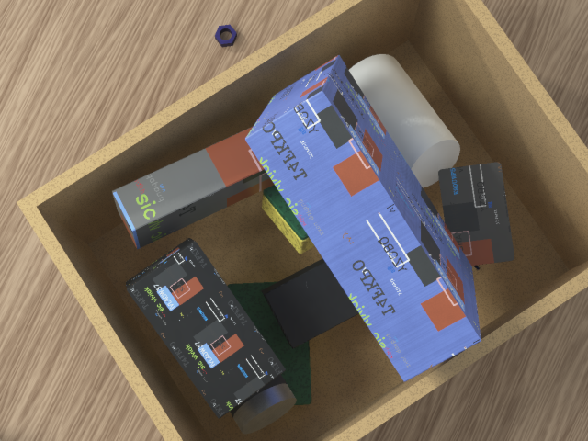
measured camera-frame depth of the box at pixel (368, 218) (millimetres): 790
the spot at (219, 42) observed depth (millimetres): 1137
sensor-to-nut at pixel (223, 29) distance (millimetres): 1137
